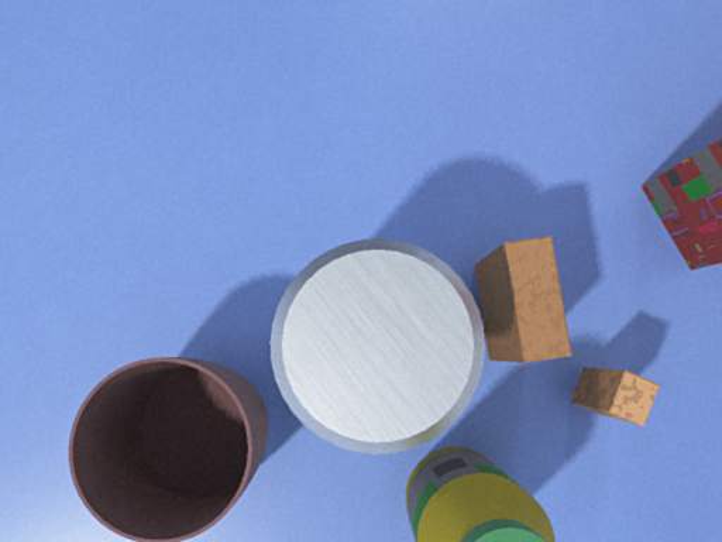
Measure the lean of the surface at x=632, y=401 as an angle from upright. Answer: Roughly 90 degrees
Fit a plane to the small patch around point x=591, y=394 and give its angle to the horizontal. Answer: Roughly 90 degrees
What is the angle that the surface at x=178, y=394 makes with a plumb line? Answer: Roughly 90 degrees
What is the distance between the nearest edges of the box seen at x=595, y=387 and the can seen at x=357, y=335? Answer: Roughly 0.058 m
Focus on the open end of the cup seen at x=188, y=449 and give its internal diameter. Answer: Roughly 0.060 m
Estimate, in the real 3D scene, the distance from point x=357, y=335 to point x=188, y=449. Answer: Roughly 0.145 m
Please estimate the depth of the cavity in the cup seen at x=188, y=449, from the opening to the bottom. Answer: Roughly 0.078 m
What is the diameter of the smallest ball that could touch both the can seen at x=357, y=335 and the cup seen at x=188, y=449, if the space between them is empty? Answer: Roughly 0.018 m
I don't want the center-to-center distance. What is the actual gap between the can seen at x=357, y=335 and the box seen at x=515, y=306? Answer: Roughly 0.018 m
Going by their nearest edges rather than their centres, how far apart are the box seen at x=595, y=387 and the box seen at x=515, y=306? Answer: Roughly 0.025 m
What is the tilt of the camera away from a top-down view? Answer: Roughly 6 degrees
